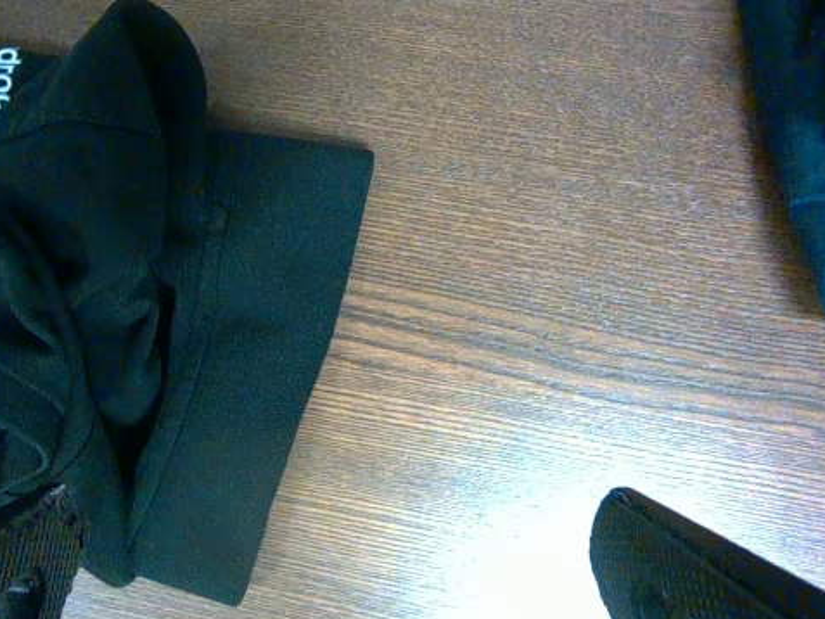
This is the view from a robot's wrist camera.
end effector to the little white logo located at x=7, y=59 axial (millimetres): 194
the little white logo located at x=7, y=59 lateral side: left
